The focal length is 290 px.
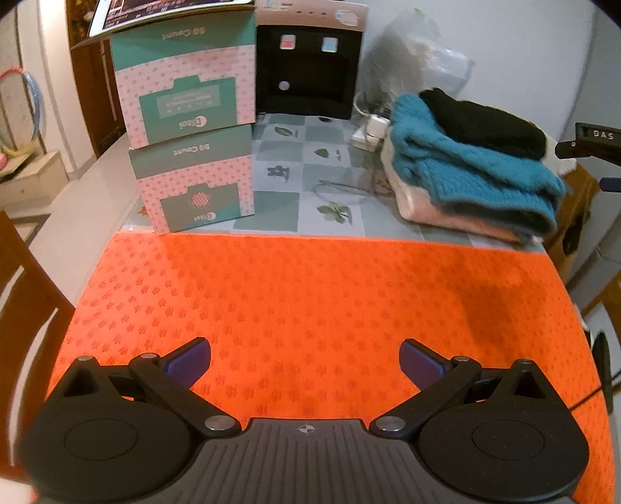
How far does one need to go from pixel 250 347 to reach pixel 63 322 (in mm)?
429

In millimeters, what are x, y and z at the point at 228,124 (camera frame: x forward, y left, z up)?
(319, 95, 180)

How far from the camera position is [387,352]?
12.17 inches

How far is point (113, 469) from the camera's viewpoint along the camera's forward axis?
0.124ft

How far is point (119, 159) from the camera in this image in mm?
2114

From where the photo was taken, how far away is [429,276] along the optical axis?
386 millimetres

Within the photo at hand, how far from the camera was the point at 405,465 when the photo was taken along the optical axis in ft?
0.152

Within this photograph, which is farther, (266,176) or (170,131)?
(266,176)

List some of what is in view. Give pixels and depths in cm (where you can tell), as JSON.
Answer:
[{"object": "orange mat", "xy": [310, 302], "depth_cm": 34.7}, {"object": "black water dispenser", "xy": [308, 62]}, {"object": "tabletop", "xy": [280, 182], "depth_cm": 51.0}]

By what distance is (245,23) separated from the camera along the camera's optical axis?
22.7 cm

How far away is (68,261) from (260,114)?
4.943ft

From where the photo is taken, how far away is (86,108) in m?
1.924

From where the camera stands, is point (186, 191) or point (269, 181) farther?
point (269, 181)

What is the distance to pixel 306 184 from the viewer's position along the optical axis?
1.675ft

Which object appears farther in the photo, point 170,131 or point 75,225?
point 75,225

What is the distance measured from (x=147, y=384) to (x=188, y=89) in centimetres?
31.6

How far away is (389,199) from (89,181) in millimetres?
2529

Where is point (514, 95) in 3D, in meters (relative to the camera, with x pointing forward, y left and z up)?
(0.785, -0.841, 0.708)
